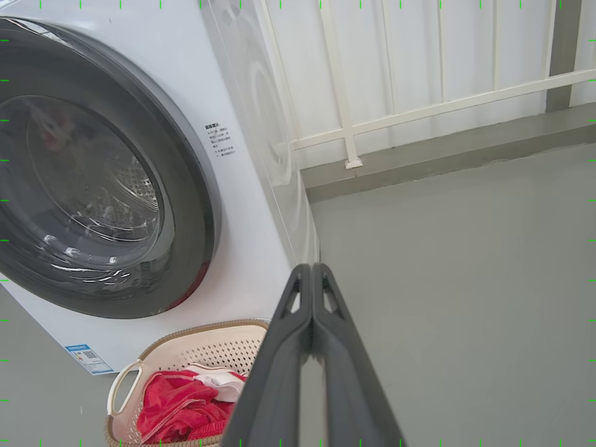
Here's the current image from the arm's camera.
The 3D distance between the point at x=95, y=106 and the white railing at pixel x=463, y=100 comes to 131 centimetres.
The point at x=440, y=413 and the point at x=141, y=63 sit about 70 centimetres from each other.
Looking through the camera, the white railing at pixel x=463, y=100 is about 126 centimetres away.
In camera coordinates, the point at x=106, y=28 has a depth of 39 centimetres.
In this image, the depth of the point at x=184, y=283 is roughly 52 centimetres.
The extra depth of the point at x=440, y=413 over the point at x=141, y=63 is 8 centimetres.
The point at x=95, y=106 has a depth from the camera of 41 centimetres.
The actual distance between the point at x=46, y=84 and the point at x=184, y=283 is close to 34 centimetres.
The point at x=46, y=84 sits 40 centimetres from the camera.
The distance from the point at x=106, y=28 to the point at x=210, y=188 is 23 centimetres.
